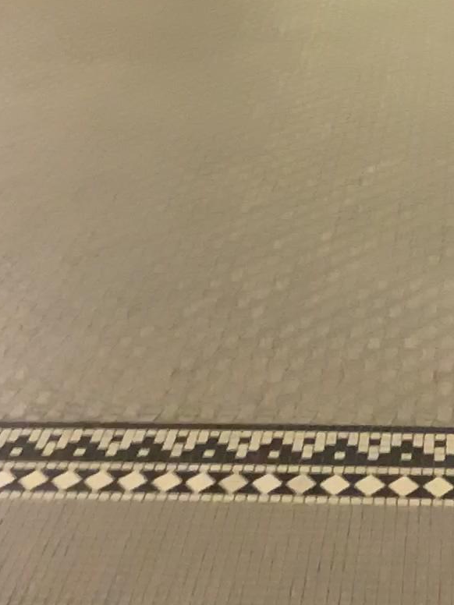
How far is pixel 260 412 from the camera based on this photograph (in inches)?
99.5

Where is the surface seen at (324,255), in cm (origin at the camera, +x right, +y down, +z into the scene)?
(24, -11, 305)

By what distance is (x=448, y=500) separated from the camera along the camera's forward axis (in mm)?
2252

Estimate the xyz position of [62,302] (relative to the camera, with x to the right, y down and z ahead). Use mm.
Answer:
(-382, -6, 2987)

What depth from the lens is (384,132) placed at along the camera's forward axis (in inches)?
143

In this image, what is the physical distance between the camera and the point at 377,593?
2077 mm

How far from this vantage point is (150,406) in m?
2.59

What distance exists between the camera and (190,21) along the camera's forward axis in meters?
4.64

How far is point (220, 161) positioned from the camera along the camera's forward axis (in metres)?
3.58

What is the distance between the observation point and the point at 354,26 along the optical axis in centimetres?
441

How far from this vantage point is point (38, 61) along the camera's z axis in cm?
442
